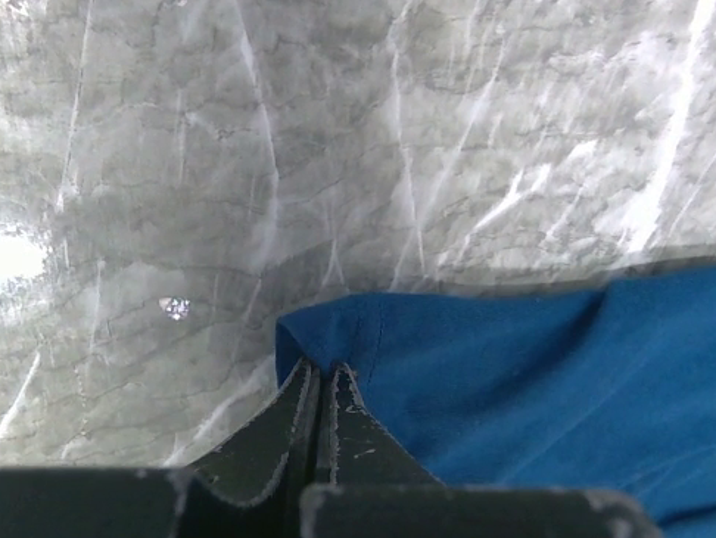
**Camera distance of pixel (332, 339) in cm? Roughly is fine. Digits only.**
16

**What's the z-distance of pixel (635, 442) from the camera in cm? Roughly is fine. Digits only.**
23

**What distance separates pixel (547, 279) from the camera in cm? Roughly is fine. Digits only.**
18

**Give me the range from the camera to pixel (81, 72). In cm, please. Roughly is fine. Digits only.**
12

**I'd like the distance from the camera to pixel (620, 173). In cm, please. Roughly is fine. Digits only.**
17

